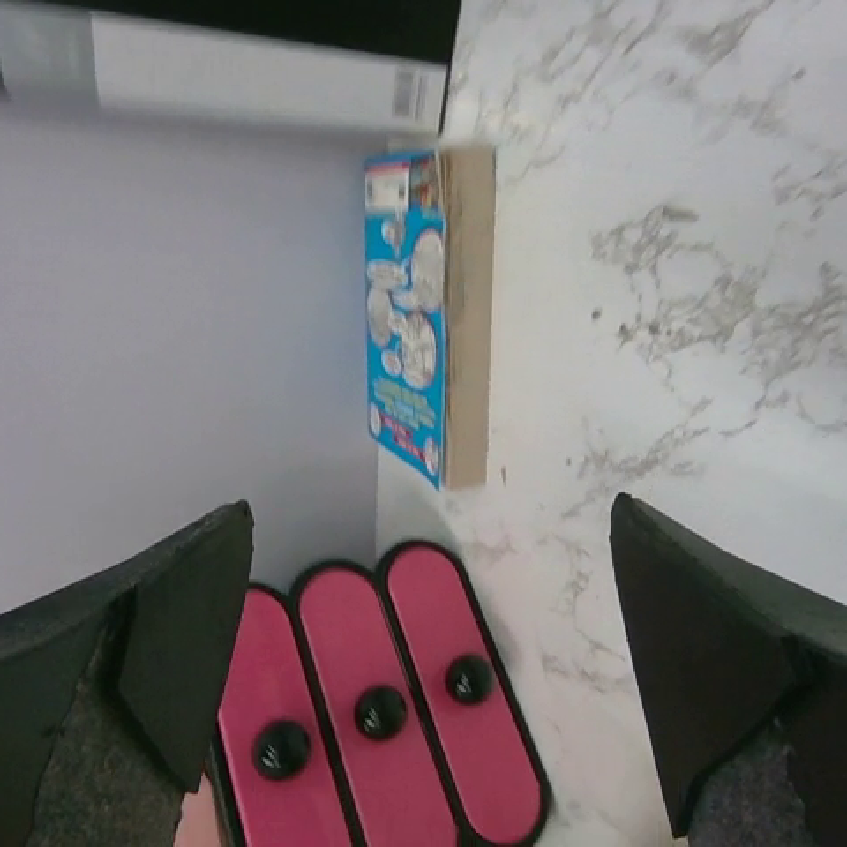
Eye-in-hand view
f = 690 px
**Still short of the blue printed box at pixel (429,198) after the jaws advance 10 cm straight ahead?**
yes

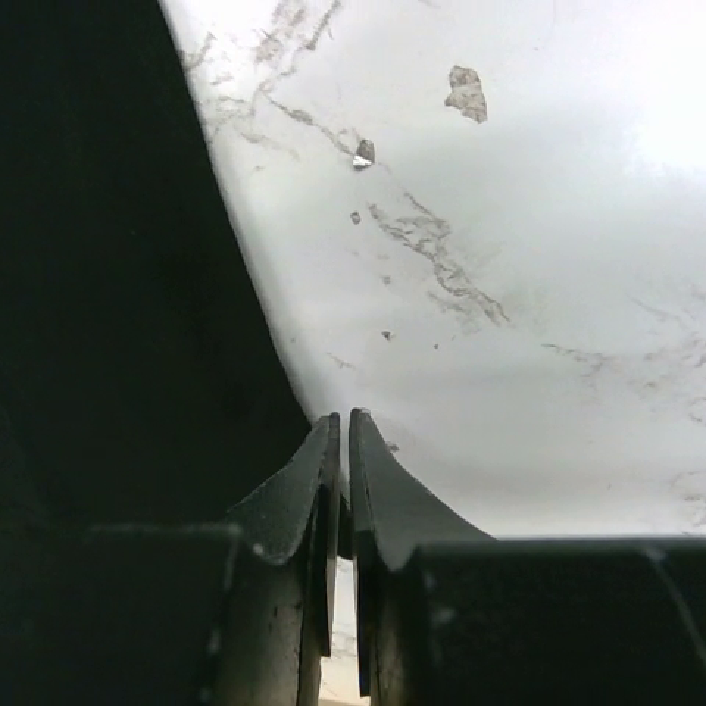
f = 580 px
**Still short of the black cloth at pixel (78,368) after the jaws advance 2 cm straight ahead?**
yes

